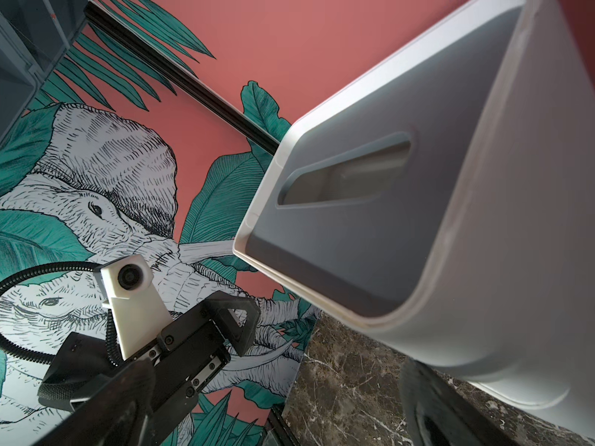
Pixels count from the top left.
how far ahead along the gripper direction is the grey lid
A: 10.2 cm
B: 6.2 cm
B

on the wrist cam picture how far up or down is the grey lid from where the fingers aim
up 1.9 cm

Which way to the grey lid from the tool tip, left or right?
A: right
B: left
A

